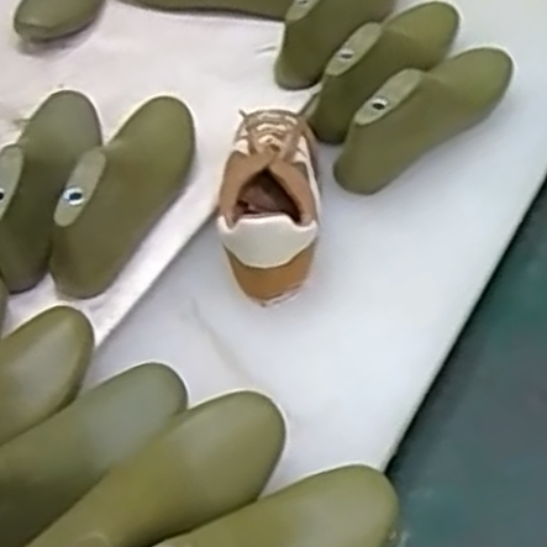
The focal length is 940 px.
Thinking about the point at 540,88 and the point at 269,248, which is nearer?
the point at 269,248

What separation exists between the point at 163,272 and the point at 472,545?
31.9 centimetres

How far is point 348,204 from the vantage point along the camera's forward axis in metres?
0.850

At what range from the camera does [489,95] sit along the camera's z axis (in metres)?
0.938

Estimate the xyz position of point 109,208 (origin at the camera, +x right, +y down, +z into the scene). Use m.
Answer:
(-0.138, -0.055, 0.783)

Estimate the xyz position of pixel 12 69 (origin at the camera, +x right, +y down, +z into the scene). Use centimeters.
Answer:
(-27.9, -21.8, 99.4)

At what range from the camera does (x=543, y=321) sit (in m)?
0.825

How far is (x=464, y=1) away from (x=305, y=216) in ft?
1.424

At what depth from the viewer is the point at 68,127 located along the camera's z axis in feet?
2.822

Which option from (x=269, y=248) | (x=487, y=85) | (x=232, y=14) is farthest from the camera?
(x=232, y=14)

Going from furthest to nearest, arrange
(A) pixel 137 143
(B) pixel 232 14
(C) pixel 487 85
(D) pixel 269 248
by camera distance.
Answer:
1. (B) pixel 232 14
2. (C) pixel 487 85
3. (A) pixel 137 143
4. (D) pixel 269 248

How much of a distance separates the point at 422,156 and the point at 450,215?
7.5 cm

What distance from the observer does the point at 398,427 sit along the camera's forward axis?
727 mm

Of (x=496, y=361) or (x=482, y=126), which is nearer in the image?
(x=496, y=361)

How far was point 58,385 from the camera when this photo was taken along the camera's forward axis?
70.6 cm

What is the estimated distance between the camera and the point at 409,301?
78.6 centimetres

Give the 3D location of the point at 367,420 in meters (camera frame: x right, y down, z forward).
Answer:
(0.070, 0.110, 0.715)

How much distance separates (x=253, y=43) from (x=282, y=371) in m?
0.429

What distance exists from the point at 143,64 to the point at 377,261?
383 mm

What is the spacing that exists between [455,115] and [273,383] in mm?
333

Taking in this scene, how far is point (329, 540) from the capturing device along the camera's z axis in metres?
0.611

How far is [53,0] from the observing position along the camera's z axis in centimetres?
106.8

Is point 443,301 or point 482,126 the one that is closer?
point 443,301
